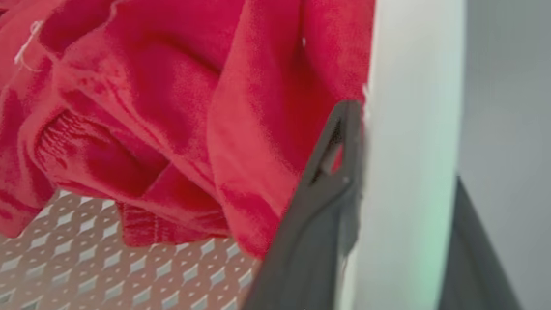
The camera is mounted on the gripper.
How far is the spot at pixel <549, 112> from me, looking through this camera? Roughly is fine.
That's 27 centimetres.
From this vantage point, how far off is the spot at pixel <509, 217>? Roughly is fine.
Depth: 30 centimetres.
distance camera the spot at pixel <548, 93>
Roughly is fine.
26 centimetres, roughly.
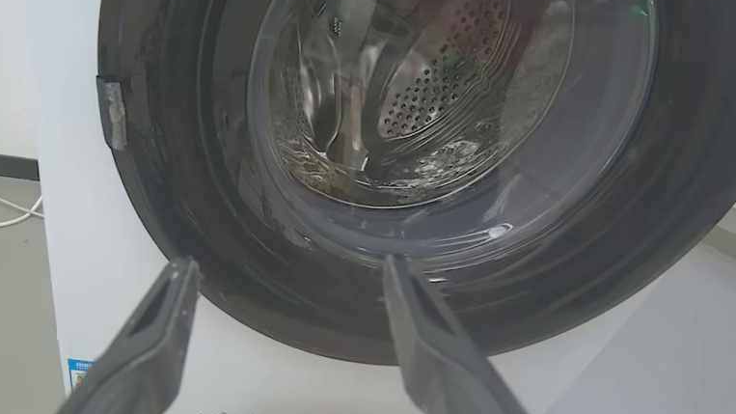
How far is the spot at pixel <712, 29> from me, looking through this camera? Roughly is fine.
That's 35 centimetres.
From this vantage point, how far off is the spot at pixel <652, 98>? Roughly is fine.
Depth: 39 centimetres.
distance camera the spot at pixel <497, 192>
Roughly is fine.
48 centimetres, roughly.
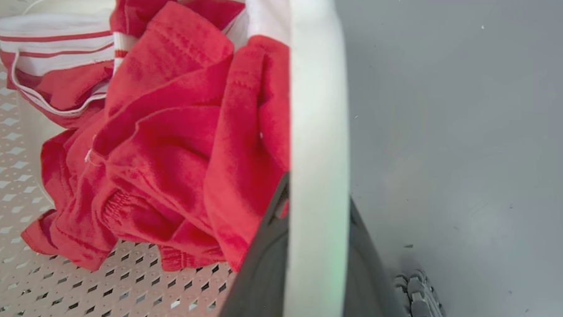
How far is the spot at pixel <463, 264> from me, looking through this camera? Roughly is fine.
That's 41 centimetres.
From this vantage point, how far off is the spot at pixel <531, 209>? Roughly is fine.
Depth: 37 centimetres.
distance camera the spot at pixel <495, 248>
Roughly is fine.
39 centimetres, roughly.
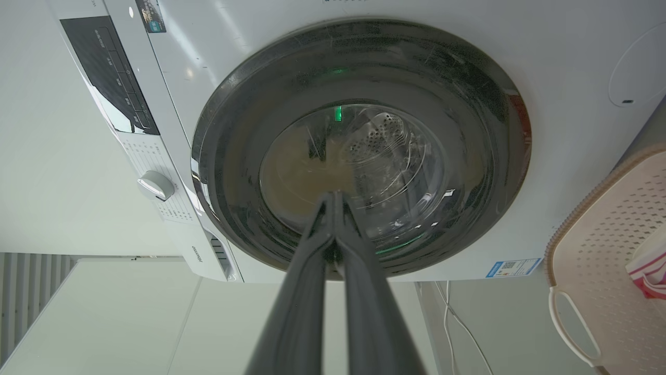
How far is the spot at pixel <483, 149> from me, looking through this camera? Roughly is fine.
That's 34 centimetres.
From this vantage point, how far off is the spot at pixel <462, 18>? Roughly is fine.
Depth: 28 centimetres.
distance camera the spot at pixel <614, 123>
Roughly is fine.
37 centimetres, roughly.
